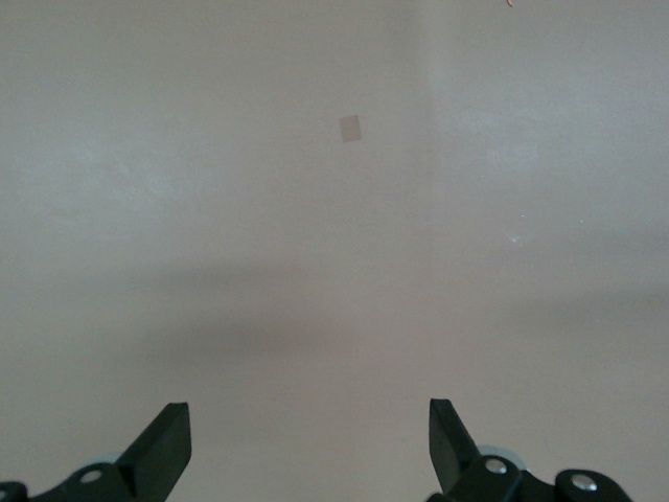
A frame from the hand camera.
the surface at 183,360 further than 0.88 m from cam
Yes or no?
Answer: No
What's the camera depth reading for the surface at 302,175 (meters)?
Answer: 0.51 m
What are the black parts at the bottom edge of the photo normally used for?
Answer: Gripping and picking things up
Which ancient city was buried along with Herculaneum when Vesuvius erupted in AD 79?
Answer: Pompeii
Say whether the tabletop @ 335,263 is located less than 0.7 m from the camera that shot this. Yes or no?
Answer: Yes
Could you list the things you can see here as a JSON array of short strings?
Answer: ["pale greyish surface", "small brownish square", "two black gripper fingers", "silver round fasteners", "tiny reddish bit at the top edge"]
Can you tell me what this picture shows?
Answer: A mostly bare, pale greyish surface with soft shadows and a small brownish square on it, seen between two black gripper fingers.
